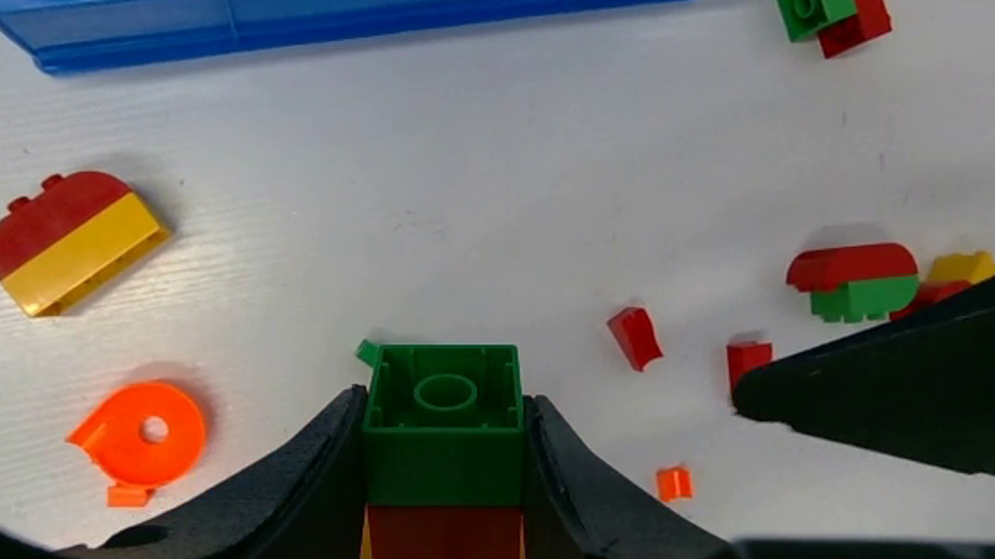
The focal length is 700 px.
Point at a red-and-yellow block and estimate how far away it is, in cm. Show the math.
Position in the image: (61, 243)
Edge pixels: (0, 283), (132, 191)
Size in the image = √((132 − 0)² + (283 − 191)²) = 161 px
Actual size ≈ 6.4 cm
Distance = focal length × actual size ÷ size in the image = 700 × 6.4 ÷ 161 = 27.8 cm
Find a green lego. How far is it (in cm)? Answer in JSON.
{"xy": [443, 431], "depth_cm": 13.2}
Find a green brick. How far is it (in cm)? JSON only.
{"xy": [863, 299], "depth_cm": 38.2}
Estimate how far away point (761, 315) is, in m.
0.402
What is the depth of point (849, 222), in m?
0.415
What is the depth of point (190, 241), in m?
0.327
